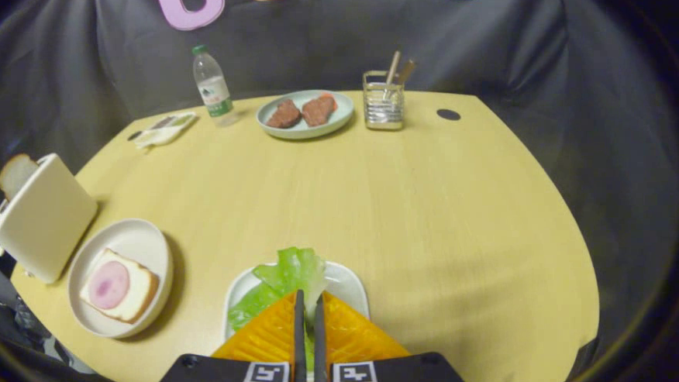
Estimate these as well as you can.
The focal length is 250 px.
Question: Is it the case that the point at 165,263 is closer to the camera than the point at 244,252?
Answer: Yep

Question: Please verify whether the lens is less than 200 mm from the point at 180,277.
Answer: Nope

Question: Camera-to-point at 129,264 range? Answer in millimeters.
Answer: 227

Question: Report the depth value at the point at 388,152. Answer in millimeters.
Answer: 436

